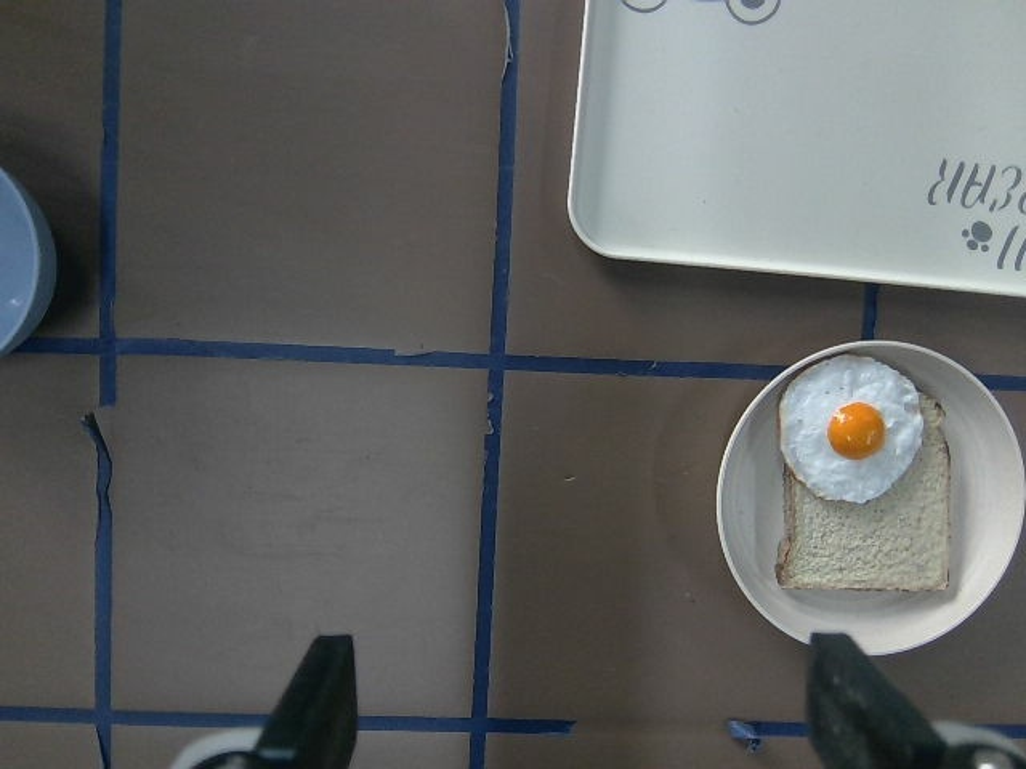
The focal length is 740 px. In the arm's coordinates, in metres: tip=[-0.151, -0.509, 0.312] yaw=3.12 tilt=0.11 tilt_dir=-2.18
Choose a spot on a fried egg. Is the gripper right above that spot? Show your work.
Fried egg: at (850, 409)
Going straight down, the gripper lands at: (511, 467)
Gap right in the image ≈ 0.205 m
Gap up in the image ≈ 0.033 m
Image right, in the arm's axes = (cos(yaw), sin(yaw)) = (cos(3.12), sin(3.12)) = (-1.000, 0.022)
Image up, in the arm's axes = (-sin(yaw), cos(yaw)) = (-0.022, -1.000)
Move = gap right * image right + gap up * image up = 0.205 * (-1.000, 0.022) + 0.033 * (-0.022, -1.000) = (-0.206, -0.028) m
New position = tip + move = (-0.151, -0.509) + (-0.206, -0.028) = (-0.357, -0.537) m
Length of the move = sqrt((-0.206)^2 + (-0.028)^2) = 0.208 m
Lined up (within 0.02 m)? 0.208 >= 0.02, so no
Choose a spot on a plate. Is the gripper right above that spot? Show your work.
Plate: at (888, 624)
Going straight down, the gripper lands at: (511, 467)
Gap right in the image ≈ 0.239 m
Gap up in the image ≈ -0.107 m
Image right, in the arm's axes = (cos(yaw), sin(yaw)) = (cos(3.12), sin(3.12)) = (-1.000, 0.022)
Image up, in the arm's axes = (-sin(yaw), cos(yaw)) = (-0.022, -1.000)
Move = gap right * image right + gap up * image up = 0.239 * (-1.000, 0.022) + (-0.107) * (-0.022, -1.000) = (-0.237, 0.112) m
New position = tip + move = (-0.151, -0.509) + (-0.237, 0.112) = (-0.388, -0.397) m
Length of the move = sqrt((-0.237)^2 + 0.112^2) = 0.262 m
Lined up (within 0.02 m)? 0.262 >= 0.02, so no
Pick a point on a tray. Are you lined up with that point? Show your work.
Tray: at (803, 136)
Going straight down, the gripper lands at: (511, 467)
Gap right in the image ≈ 0.189 m
Gap up in the image ≈ 0.205 m
Image right, in the arm's axes = (cos(yaw), sin(yaw)) = (cos(3.12), sin(3.12)) = (-1.000, 0.022)
Image up, in the arm's axes = (-sin(yaw), cos(yaw)) = (-0.022, -1.000)
Move = gap right * image right + gap up * image up = 0.189 * (-1.000, 0.022) + 0.205 * (-0.022, -1.000) = (-0.194, -0.201) m
New position = tip + move = (-0.151, -0.509) + (-0.194, -0.201) = (-0.345, -0.710) m
Length of the move = sqrt((-0.194)^2 + (-0.201)^2) = 0.279 m
Lined up (within 0.02 m)? 0.279 >= 0.02, so no
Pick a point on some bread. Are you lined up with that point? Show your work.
Bread: at (885, 543)
Going straight down, the gripper lands at: (511, 467)
Gap right in the image ≈ 0.234 m
Gap up in the image ≈ -0.053 m
Image right, in the arm's axes = (cos(yaw), sin(yaw)) = (cos(3.12), sin(3.12)) = (-1.000, 0.022)
Image up, in the arm's axes = (-sin(yaw), cos(yaw)) = (-0.022, -1.000)
Move = gap right * image right + gap up * image up = 0.234 * (-1.000, 0.022) + (-0.053) * (-0.022, -1.000) = (-0.233, 0.058) m
New position = tip + move = (-0.151, -0.509) + (-0.233, 0.058) = (-0.384, -0.451) m
Length of the move = sqrt((-0.233)^2 + 0.058^2) = 0.240 m
Lined up (within 0.02 m)? 0.240 >= 0.02, so no
